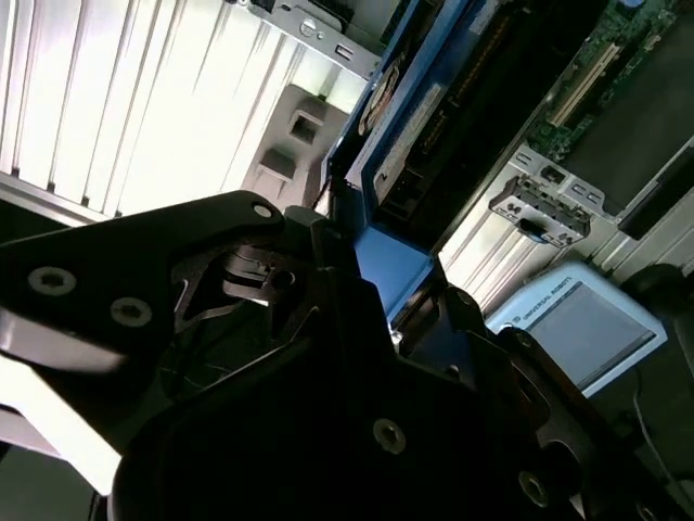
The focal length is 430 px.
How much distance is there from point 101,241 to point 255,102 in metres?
0.414

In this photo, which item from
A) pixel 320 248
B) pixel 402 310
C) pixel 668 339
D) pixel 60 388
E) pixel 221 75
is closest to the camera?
pixel 60 388

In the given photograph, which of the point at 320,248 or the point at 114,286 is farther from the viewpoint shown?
the point at 320,248

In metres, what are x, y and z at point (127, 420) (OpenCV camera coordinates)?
(-0.032, 0.024, 0.063)

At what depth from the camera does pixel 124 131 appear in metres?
0.469

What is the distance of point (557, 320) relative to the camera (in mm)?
565

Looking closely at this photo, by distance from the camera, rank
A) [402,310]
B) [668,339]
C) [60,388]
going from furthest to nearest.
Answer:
[668,339]
[402,310]
[60,388]

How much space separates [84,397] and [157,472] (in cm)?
1.9

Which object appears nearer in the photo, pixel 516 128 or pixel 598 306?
pixel 516 128

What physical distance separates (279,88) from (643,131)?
1.125 ft

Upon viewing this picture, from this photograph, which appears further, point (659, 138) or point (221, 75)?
point (221, 75)

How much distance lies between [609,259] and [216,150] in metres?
0.512

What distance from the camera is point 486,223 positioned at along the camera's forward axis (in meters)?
0.530

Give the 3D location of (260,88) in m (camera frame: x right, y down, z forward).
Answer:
(-0.088, -0.177, 0.447)

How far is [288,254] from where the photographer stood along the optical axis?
10.8 centimetres

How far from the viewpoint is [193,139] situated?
47.5 cm

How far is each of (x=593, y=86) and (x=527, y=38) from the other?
15.56 inches

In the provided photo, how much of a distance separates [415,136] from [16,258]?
0.324 ft

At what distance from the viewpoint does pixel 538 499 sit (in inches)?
2.73

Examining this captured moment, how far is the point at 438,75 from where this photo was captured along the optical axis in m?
0.127

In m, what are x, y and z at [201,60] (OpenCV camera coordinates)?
(-0.146, -0.201, 0.433)

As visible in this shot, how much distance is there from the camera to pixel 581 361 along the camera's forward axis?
601 millimetres

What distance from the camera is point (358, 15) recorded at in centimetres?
27.5
